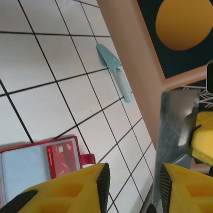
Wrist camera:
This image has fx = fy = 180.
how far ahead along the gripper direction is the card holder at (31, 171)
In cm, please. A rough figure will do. To be level with the card holder at (31, 171), the gripper must still advance 12 centimeters.
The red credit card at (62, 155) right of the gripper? nope
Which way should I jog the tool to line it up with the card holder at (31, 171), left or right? The side of the gripper that the card holder at (31, 171) is on is the left.
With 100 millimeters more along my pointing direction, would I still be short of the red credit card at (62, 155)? yep
